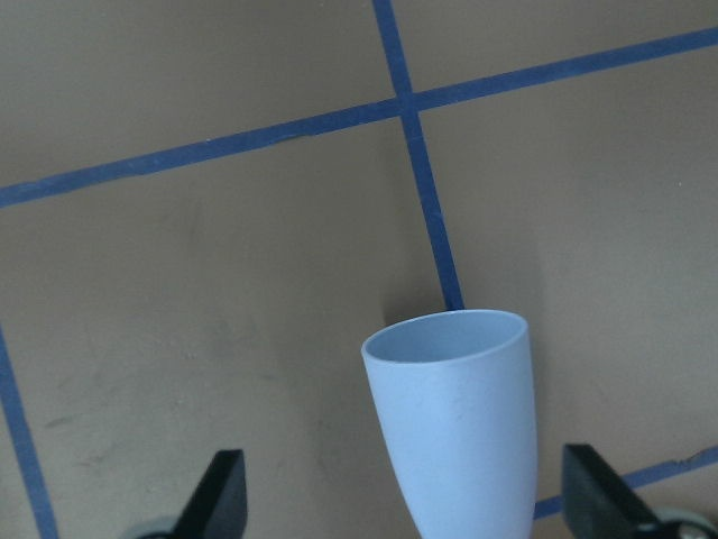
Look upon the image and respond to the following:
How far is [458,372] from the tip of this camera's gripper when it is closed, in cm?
6.1

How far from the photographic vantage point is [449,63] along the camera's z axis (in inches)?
11.09

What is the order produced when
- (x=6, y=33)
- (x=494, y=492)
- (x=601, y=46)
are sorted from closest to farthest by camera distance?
1. (x=494, y=492)
2. (x=6, y=33)
3. (x=601, y=46)

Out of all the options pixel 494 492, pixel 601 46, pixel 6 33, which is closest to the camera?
pixel 494 492

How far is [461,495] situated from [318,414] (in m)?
0.09

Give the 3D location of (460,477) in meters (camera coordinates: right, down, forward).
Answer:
(0.043, 0.089, 0.224)

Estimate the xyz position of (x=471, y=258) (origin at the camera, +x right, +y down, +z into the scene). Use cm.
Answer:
(6.2, -0.7, 28.9)

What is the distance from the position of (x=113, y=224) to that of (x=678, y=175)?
31.2 cm

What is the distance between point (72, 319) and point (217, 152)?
0.12 metres

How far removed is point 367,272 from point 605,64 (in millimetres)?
176

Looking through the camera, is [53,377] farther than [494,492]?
Yes

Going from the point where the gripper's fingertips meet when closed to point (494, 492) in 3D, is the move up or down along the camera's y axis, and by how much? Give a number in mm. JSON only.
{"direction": "down", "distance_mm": 38}

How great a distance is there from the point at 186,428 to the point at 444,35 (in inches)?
9.93

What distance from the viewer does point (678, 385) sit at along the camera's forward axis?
0.30 m

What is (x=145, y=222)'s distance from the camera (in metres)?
0.27

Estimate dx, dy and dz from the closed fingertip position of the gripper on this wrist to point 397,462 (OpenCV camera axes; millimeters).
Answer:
(5, 31, 83)

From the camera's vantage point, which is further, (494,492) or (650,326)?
(650,326)

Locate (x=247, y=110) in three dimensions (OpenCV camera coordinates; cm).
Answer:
(-5.9, -8.4, 27.2)

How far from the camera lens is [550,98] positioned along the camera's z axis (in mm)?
288

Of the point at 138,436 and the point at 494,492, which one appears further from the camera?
the point at 138,436

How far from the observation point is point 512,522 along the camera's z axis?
23.4cm

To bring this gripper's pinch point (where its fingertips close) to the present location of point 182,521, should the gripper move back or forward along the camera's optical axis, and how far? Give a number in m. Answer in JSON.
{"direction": "back", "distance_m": 0.049}

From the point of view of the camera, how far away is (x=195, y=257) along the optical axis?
27.4 cm

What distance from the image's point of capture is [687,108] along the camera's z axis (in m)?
0.30

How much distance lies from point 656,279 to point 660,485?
122mm

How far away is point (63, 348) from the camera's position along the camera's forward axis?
0.27 metres

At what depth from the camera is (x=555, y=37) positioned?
28.6 centimetres
